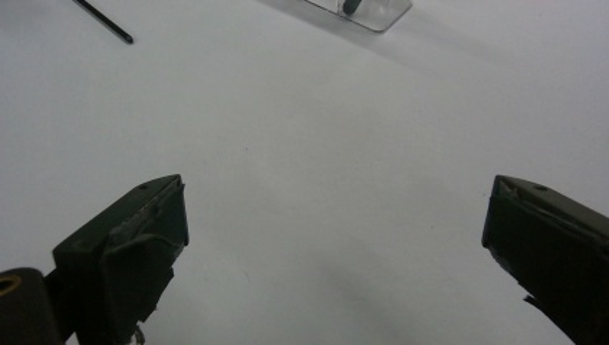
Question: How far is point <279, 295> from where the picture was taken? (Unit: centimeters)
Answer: 15.4cm

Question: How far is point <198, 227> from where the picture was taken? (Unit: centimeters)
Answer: 17.3cm

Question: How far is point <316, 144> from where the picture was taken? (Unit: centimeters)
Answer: 20.1cm

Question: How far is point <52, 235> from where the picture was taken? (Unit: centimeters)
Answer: 17.3cm

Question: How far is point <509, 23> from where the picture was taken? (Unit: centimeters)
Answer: 26.1cm

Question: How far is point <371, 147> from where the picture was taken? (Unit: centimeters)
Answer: 19.8cm

